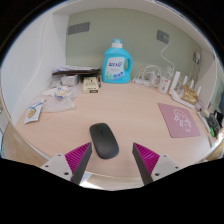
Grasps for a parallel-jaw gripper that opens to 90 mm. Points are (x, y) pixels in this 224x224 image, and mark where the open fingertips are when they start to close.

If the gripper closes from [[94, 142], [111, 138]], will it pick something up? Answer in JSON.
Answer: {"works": false, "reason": "too_narrow"}

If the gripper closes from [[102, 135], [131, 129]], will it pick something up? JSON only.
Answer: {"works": false, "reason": "finger_hits_object"}

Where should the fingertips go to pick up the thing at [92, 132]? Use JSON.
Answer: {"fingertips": [[88, 144], [116, 136]]}

